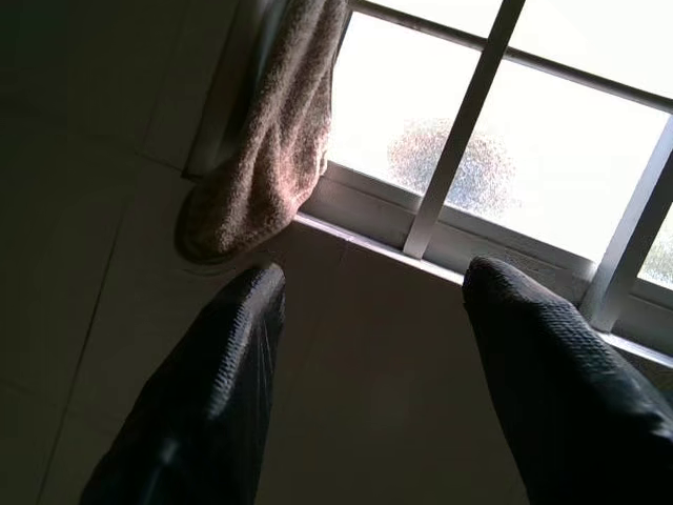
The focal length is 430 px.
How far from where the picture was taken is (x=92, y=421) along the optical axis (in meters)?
0.395

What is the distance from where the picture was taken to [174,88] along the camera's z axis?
0.347 metres

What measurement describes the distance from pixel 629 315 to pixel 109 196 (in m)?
0.472

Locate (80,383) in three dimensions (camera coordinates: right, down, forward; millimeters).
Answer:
(-239, 129, 393)

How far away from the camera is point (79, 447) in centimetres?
40.0

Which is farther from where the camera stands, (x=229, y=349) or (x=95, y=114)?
(x=95, y=114)

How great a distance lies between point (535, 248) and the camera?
0.395 meters

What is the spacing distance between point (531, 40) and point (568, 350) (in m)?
0.402

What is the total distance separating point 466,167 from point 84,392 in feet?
1.372

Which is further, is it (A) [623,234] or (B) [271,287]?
(A) [623,234]

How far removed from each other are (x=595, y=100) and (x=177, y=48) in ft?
1.206

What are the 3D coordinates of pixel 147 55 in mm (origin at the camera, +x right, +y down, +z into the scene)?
(-156, -156, 349)

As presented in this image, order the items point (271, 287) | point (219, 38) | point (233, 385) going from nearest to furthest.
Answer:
point (233, 385) → point (271, 287) → point (219, 38)

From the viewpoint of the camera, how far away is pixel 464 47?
39.0cm

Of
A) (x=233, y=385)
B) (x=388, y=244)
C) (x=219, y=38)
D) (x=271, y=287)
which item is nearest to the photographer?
(x=233, y=385)

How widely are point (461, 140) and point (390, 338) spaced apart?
17.9 centimetres

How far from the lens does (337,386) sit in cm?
34.6

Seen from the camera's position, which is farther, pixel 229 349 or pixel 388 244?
pixel 388 244

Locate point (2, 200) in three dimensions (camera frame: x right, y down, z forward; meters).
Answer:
(-0.306, -0.040, 0.387)

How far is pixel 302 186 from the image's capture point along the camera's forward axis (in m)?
0.365

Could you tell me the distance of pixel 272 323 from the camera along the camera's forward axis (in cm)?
8.9

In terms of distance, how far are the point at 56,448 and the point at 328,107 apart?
414 millimetres

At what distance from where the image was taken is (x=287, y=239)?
340 mm
